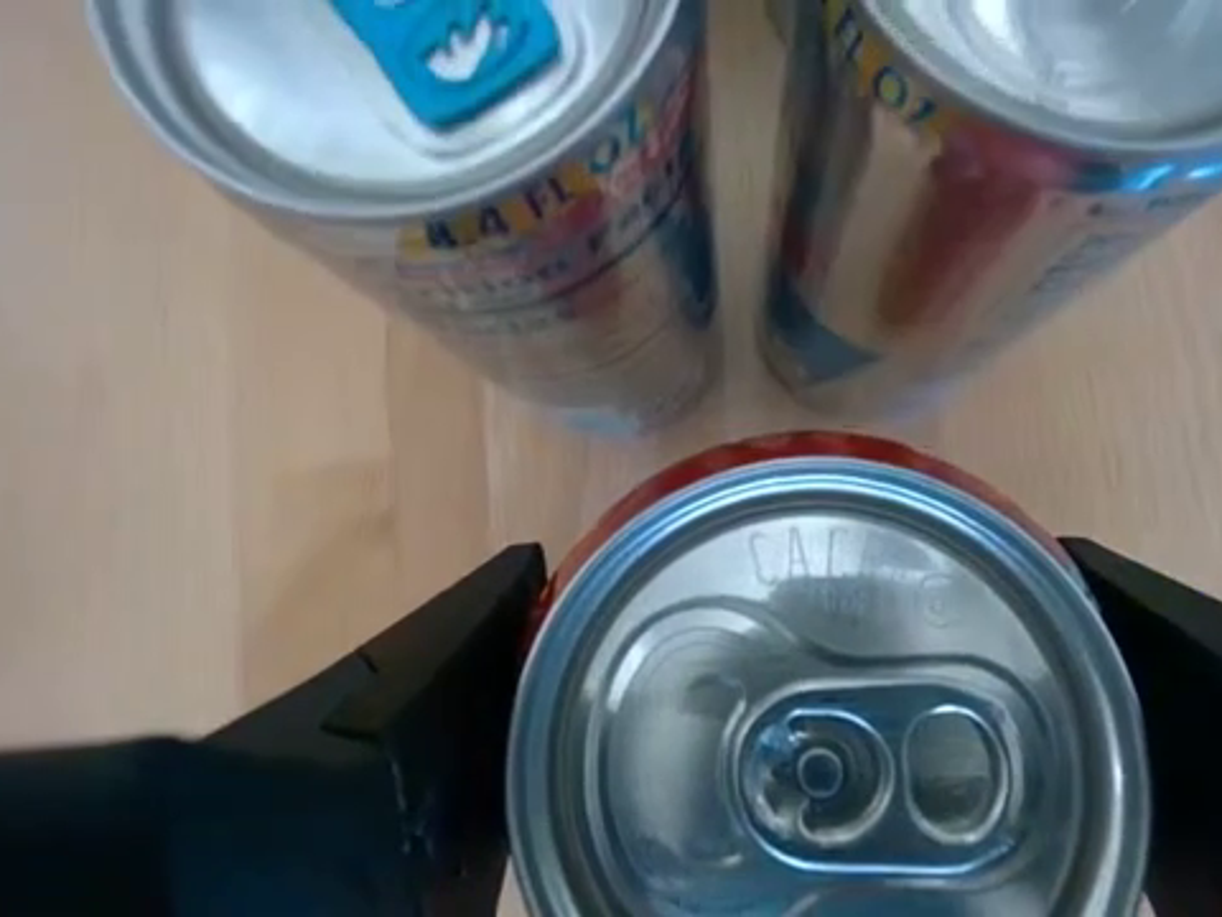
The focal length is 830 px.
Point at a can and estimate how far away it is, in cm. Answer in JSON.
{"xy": [826, 722], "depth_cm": 7.1}
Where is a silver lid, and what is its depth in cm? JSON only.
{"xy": [271, 87], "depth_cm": 6.7}
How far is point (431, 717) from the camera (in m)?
0.070
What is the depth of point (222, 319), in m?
0.250
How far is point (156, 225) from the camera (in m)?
0.254
